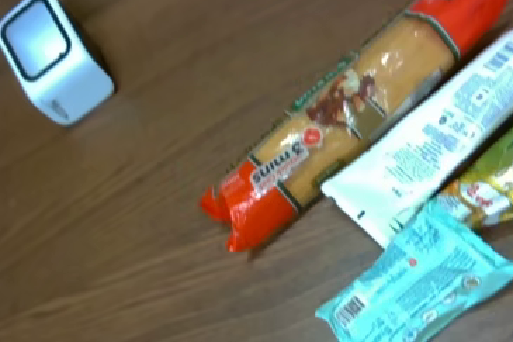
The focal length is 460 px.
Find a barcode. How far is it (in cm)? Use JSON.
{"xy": [510, 47], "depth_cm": 33.5}
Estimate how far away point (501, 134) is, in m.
0.36
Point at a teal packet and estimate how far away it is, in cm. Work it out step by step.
Pixel: (439, 272)
Endpoints: (383, 255), (449, 324)
Size in pixels = √((449 − 383)² + (324 − 255)²) = 95 px
Actual size ≈ 6.7 cm
Distance from the camera = focal length × actual size ÷ size in pixels = 460 × 6.7 ÷ 95 = 32.4 cm
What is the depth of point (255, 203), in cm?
38.7
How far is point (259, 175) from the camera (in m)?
0.39
